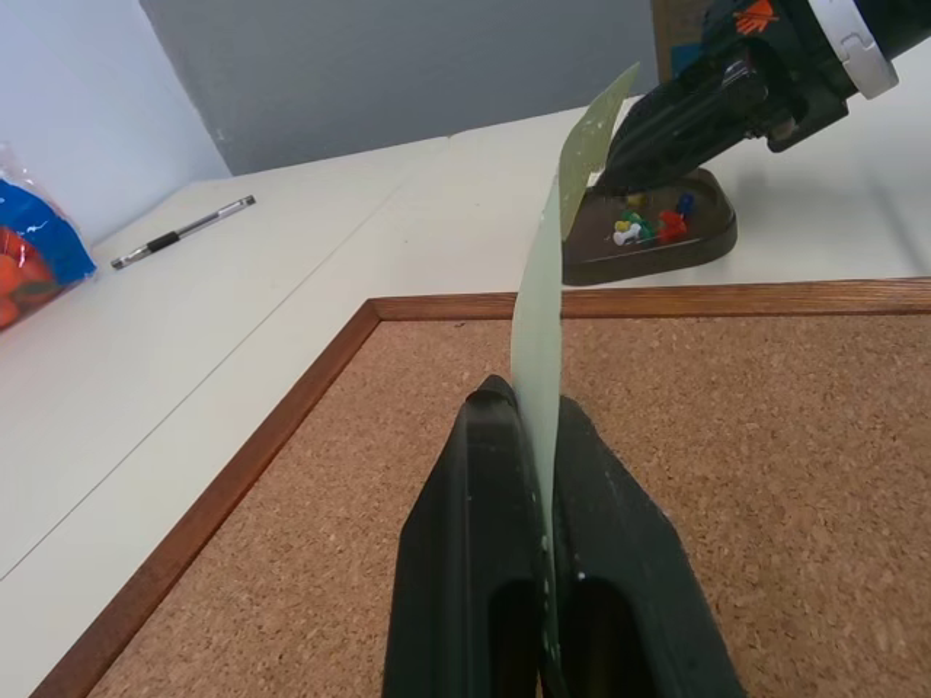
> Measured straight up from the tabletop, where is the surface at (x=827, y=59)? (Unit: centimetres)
Approximately 7.5 centimetres.
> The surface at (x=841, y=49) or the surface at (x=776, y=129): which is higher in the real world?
The surface at (x=841, y=49).
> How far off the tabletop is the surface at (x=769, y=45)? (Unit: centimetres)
Approximately 8.5 centimetres.
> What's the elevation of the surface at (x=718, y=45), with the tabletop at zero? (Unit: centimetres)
Approximately 8.8 centimetres.
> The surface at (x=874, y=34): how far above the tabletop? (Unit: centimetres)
Approximately 8.0 centimetres.
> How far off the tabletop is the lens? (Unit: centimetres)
Approximately 14.7 centimetres.
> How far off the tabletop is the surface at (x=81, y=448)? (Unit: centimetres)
Approximately 0.0 centimetres.
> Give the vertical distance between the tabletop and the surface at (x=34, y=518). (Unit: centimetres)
Approximately 0.0 centimetres.
